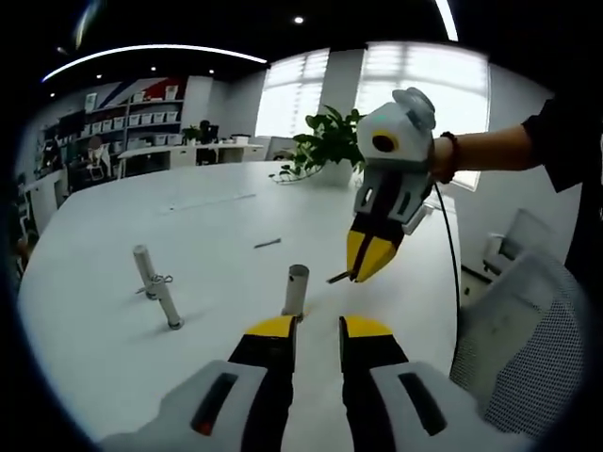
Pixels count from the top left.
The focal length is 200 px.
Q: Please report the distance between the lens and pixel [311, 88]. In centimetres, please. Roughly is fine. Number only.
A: 287
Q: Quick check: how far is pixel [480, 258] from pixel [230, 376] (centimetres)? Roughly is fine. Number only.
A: 264
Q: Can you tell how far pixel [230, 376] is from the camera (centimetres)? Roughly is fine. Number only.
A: 5
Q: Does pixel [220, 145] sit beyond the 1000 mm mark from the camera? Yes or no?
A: yes
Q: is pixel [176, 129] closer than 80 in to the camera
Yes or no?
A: no
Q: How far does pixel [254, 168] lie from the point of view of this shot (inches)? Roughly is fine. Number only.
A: 39
